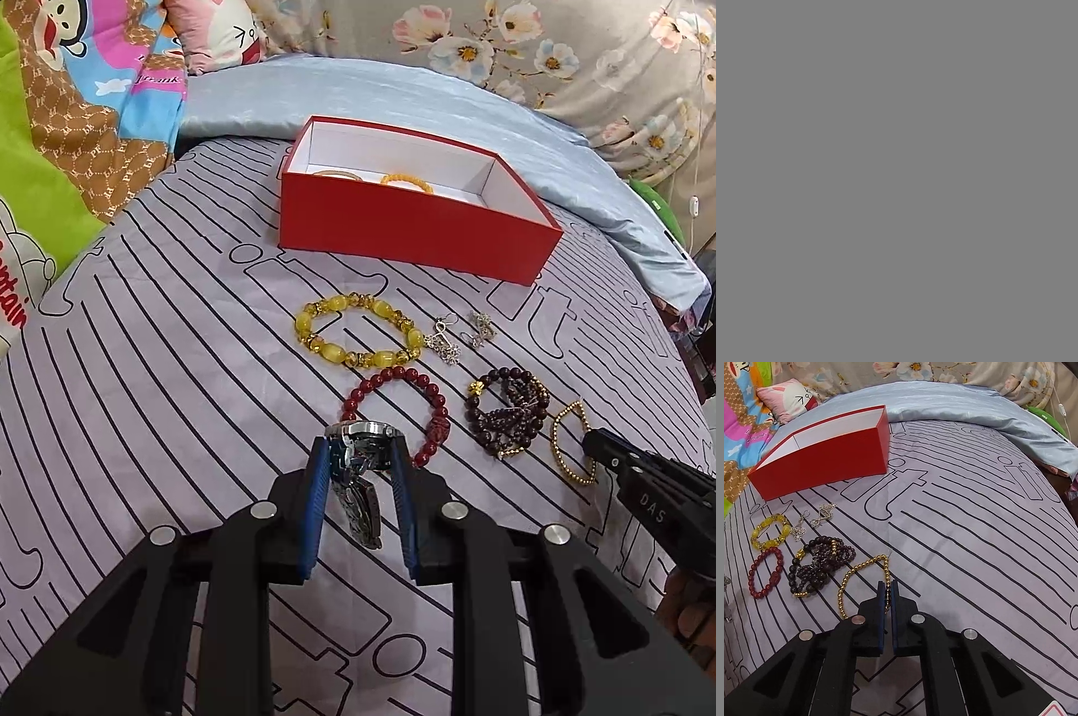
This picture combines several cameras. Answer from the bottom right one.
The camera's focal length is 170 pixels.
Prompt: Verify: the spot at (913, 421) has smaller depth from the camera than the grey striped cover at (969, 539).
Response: no

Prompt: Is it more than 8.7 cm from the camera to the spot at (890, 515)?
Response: yes

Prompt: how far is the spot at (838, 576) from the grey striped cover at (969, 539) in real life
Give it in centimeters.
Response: 12.0 cm

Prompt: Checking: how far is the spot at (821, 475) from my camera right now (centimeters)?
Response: 20.3 cm

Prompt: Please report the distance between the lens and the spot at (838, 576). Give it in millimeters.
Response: 138 mm

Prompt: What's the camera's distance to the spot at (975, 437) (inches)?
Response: 10.7 in

